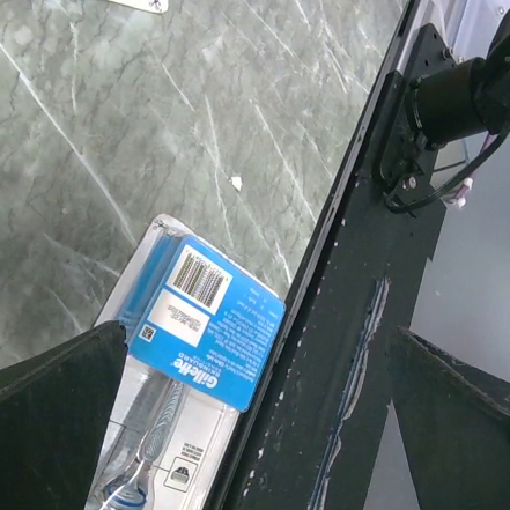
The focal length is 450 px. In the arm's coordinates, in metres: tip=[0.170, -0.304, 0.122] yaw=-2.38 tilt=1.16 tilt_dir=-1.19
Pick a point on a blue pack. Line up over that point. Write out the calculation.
Blue pack: at (206, 332)
Going straight down, the gripper lands at: (137, 335)
Gap right in the picture ≈ 0.038 m
Gap up in the picture ≈ 0.004 m
Picture right, in the arm's axes = (cos(yaw), sin(yaw)) = (cos(-2.38), sin(-2.38)) = (-0.724, -0.690)
Picture up, in the arm's axes = (-sin(yaw), cos(yaw)) = (0.690, -0.724)
Move = gap right × picture right + gap up × picture up = 0.038 × (-0.724, -0.690) + 0.004 × (0.690, -0.724) = (-0.025, -0.029) m
Goal = tip + move = (0.170, -0.304) + (-0.025, -0.029) = (0.145, -0.333) m
Distance to move = √((-0.025)² + (-0.029)²) = 0.038 m
Already lined up (within 0.02 m)? 0.038 ≥ 0.02, so no
